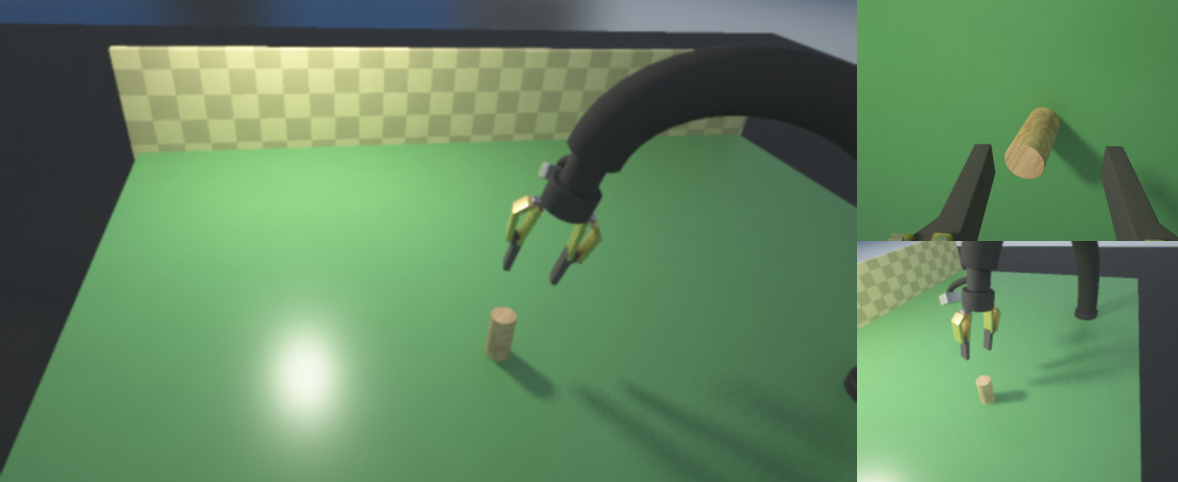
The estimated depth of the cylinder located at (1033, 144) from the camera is 7.5 inches.
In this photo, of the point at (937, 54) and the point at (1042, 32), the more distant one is the point at (937, 54).
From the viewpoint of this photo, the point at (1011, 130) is 10.8 inches away.
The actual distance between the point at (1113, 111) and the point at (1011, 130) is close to 4.6 inches.
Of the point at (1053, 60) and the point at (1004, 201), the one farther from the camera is the point at (1004, 201).
